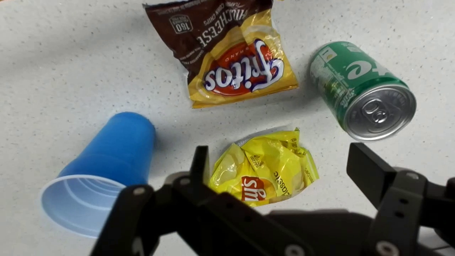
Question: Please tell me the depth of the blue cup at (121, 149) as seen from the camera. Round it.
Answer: 10 inches

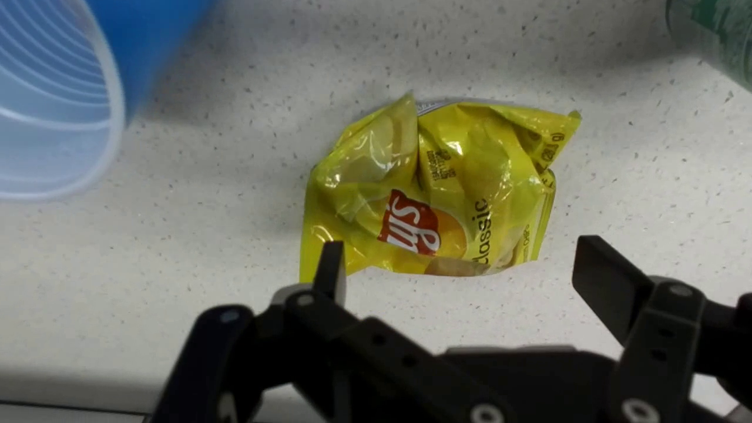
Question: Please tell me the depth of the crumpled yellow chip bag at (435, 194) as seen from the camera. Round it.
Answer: 9 inches

